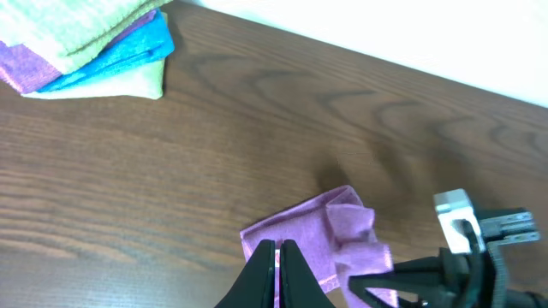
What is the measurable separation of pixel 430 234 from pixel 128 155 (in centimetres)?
42.8

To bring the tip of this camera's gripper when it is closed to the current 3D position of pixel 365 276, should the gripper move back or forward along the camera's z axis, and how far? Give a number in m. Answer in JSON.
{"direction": "forward", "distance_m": 0.155}

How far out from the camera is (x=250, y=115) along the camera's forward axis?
379 millimetres

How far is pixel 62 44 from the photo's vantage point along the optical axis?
247 millimetres

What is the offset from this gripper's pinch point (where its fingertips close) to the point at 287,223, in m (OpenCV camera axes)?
(0.014, 0.054, 0.256)

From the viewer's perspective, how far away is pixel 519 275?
17.18 inches

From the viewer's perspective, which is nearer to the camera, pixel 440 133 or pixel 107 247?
pixel 107 247

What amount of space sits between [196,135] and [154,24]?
0.447 feet

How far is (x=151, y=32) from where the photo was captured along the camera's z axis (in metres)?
0.313

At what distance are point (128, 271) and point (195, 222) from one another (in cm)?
8.4

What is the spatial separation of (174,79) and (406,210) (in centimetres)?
37.6

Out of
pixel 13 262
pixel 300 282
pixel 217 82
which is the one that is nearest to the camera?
pixel 300 282

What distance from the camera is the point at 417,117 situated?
459mm

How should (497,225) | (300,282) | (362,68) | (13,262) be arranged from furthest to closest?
1. (362,68)
2. (13,262)
3. (497,225)
4. (300,282)

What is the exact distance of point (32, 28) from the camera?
0.236 metres

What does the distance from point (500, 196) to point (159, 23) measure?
580 mm

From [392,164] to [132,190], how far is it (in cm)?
35.9

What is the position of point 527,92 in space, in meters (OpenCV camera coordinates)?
(0.501, -0.124, 0.550)

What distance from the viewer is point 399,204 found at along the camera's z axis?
16.10 inches

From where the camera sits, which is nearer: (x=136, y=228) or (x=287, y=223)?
(x=136, y=228)

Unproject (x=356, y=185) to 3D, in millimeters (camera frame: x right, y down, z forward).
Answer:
(114, 44, 398)

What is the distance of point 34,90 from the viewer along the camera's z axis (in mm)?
267

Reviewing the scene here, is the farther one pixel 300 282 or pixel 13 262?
pixel 13 262

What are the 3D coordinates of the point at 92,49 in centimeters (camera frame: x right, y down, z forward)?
(-18.0, -10.3, 26.9)

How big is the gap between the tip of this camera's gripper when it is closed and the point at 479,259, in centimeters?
18.8

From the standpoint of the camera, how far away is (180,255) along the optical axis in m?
0.315

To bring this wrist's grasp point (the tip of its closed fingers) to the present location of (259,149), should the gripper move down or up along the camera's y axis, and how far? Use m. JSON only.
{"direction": "up", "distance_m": 0.041}
